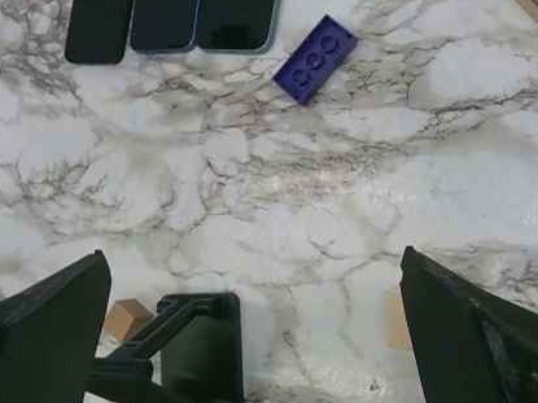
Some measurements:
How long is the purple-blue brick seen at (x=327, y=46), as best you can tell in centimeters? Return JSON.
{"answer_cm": 6}
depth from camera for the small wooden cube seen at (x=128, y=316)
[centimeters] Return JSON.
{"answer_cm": 41}
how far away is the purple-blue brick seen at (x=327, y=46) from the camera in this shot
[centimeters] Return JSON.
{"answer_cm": 38}
